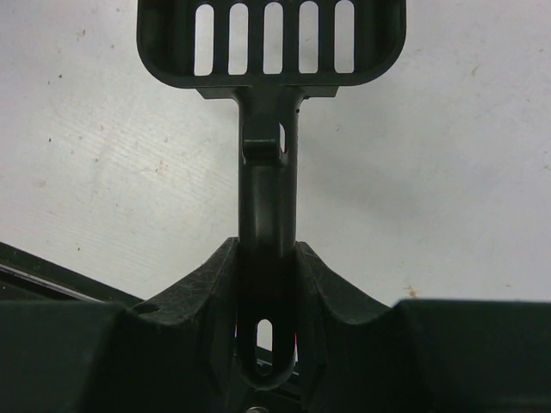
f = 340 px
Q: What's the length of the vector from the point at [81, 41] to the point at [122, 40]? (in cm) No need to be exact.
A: 3 centimeters
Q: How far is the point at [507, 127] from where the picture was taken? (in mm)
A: 283 millimeters
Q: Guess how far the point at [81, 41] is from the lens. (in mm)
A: 248 millimeters
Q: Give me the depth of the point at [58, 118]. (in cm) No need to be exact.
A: 26 centimeters
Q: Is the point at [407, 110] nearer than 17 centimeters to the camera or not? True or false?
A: false
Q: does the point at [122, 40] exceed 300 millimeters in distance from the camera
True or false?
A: false
